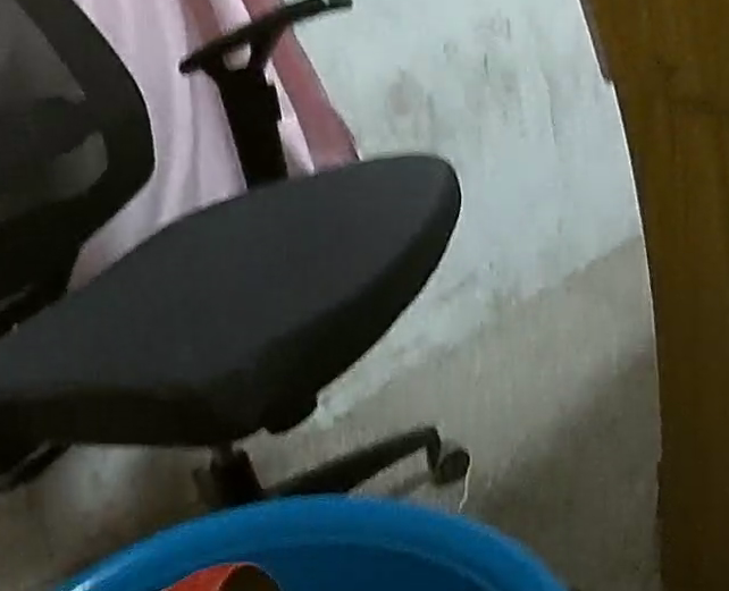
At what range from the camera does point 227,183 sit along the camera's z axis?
1.14 meters

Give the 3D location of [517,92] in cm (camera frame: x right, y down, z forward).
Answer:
(35.5, -46.4, 150.6)

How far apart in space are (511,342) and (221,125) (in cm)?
71.1

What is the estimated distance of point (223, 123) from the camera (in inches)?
44.20

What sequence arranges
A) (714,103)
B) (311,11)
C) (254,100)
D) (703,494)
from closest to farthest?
(714,103) → (703,494) → (311,11) → (254,100)

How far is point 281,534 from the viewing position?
1.031ft

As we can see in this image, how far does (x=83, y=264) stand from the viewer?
3.010 ft

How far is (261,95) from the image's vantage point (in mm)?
830

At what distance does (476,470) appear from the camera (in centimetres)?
106.0

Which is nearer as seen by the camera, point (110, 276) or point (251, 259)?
point (251, 259)

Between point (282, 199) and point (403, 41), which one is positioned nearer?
point (282, 199)

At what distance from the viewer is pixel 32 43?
2.580ft

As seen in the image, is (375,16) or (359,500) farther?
(375,16)

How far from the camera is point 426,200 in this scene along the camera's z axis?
0.64 m

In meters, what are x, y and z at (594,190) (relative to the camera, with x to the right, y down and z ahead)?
(0.581, -0.286, 1.684)

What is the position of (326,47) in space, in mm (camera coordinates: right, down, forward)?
(-46, -462, 1239)

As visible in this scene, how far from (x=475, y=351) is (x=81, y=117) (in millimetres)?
892

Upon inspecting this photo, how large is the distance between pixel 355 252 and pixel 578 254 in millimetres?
1258

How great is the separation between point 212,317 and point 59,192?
1.499 feet

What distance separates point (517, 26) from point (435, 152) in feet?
1.35

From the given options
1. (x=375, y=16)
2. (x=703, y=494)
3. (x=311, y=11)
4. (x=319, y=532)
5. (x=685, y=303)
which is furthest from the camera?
(x=375, y=16)

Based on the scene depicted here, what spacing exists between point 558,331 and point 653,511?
0.57 metres

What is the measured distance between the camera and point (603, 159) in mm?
1695
